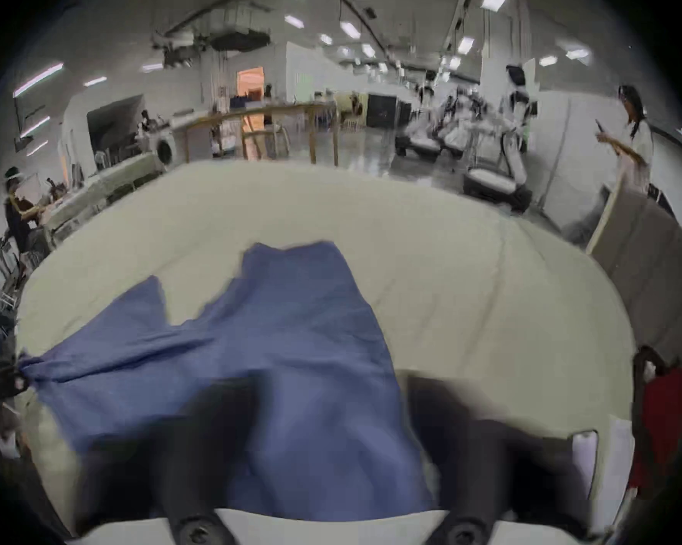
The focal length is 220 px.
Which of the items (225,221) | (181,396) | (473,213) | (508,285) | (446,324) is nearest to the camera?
(181,396)

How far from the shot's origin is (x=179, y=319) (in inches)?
8.55

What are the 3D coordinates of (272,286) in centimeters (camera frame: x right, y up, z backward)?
(-8.6, -1.8, -26.7)

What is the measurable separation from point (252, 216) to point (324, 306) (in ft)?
0.891

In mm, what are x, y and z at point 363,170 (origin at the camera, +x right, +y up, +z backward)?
(253, 1109, -2203)

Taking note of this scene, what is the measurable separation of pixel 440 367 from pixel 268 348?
177 millimetres

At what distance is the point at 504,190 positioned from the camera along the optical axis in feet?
4.940

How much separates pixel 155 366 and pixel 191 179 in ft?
2.465

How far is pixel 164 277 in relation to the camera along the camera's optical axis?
10.57 inches

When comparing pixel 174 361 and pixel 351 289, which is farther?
pixel 351 289

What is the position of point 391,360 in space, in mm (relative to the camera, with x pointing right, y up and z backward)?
(51, -87, -202)

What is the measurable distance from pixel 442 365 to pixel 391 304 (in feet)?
0.310

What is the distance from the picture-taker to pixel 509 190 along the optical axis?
147.9cm

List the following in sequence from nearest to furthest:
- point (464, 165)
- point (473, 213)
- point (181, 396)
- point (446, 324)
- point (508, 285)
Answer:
point (181, 396)
point (446, 324)
point (508, 285)
point (473, 213)
point (464, 165)

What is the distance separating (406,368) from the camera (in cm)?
19.6

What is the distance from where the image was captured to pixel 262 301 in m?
0.246

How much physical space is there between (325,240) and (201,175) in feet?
2.242

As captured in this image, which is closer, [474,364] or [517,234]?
[474,364]

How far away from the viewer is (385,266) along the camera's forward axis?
0.310 metres

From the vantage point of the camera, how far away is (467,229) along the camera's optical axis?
1.376ft

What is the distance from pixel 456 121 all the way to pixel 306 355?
4.665 meters

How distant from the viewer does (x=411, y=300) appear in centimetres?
26.4

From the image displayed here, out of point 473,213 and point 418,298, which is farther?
point 473,213
